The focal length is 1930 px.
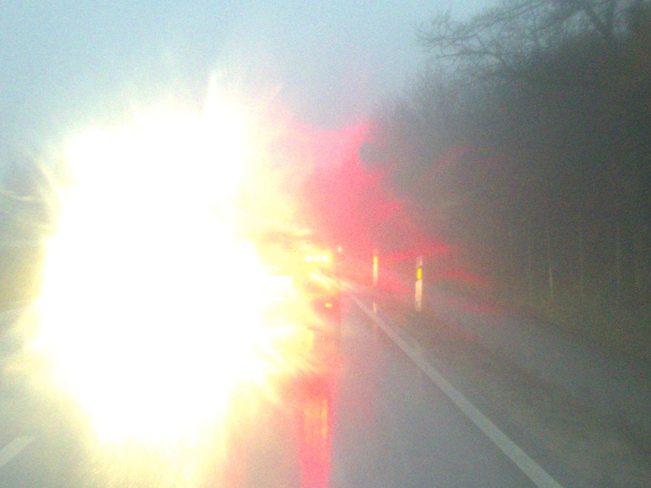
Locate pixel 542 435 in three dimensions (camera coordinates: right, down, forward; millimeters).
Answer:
(1655, 1452, 14731)

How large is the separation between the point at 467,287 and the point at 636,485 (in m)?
24.5

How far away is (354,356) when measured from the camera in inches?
936

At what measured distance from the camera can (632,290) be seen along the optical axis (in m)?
41.6

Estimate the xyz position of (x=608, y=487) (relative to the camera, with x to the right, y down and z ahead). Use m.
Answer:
(1.71, 1.46, 11.69)

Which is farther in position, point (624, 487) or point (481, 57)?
point (481, 57)

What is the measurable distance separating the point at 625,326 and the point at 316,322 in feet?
35.9

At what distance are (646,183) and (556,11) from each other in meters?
6.15

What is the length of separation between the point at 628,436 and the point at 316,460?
28.0 ft

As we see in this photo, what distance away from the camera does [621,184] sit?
151 ft

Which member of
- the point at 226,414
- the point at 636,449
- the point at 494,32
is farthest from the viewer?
the point at 494,32

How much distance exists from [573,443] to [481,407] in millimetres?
1541

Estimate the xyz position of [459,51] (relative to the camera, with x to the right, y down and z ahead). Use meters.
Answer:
(2.82, -4.03, 40.72)

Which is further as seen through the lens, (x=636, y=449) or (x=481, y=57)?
(x=481, y=57)

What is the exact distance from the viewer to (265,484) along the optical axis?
23739mm

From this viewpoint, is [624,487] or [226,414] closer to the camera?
[624,487]

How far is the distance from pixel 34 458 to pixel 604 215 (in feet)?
112

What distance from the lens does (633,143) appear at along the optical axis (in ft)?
118

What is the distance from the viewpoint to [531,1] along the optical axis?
40090 mm

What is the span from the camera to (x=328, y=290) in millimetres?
23805

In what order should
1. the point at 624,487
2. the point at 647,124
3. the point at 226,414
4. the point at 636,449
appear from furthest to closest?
the point at 647,124
the point at 226,414
the point at 636,449
the point at 624,487

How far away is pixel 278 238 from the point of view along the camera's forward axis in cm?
2398

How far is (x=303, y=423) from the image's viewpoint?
23821 mm
